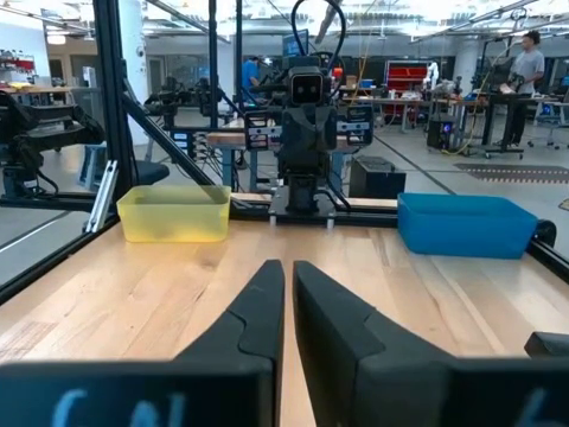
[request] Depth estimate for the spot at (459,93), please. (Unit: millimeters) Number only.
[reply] 4887
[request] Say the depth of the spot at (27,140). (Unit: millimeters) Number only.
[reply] 753
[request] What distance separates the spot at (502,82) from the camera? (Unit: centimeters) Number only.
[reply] 480.6
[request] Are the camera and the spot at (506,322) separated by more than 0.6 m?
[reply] No
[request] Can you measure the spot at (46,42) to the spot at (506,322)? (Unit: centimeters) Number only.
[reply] 519.7
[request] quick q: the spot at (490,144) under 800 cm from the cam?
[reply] Yes
